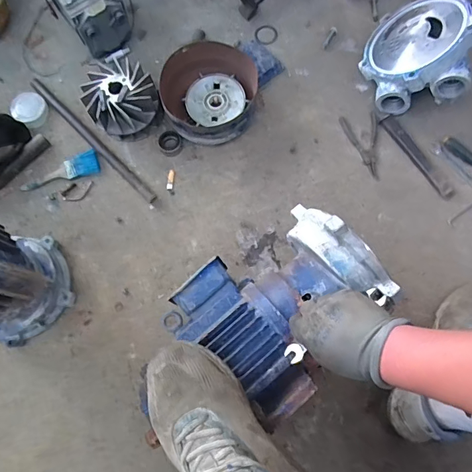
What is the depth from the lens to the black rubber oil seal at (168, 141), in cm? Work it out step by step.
Edges: (170, 130), (170, 156)
Physical size across the view ≈ 5.3 cm
Size in pixels = 156 − 130 = 26 px
Focal length ≈ 410 px
Distance = focal length × physical size / size in pixels = 410 × 5.3 / 26 = 83.6 cm
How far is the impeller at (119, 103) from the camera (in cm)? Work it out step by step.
Edges: (121, 58), (120, 139)
Physical size across the view ≈ 16.0 cm
Size in pixels = √((121 − 120)² + (139 − 58)²) = 81 px
Distance = focal length × physical size / size in pixels = 410 × 16.0 / 81 = 81.0 cm
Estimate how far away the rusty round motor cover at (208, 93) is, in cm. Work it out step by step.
Edges: (208, 40), (208, 146)
Physical size across the view ≈ 21.7 cm
Size in pixels = 146 − 40 = 106 px
Distance = focal length × physical size / size in pixels = 410 × 21.7 / 106 = 83.9 cm
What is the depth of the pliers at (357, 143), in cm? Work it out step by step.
Edges: (370, 120), (378, 178)
Physical size across the view ≈ 12.2 cm
Size in pixels = √((378 − 370)² + (178 − 120)²) = 59 px
Distance = focal length × physical size / size in pixels = 410 × 12.2 / 59 = 84.8 cm
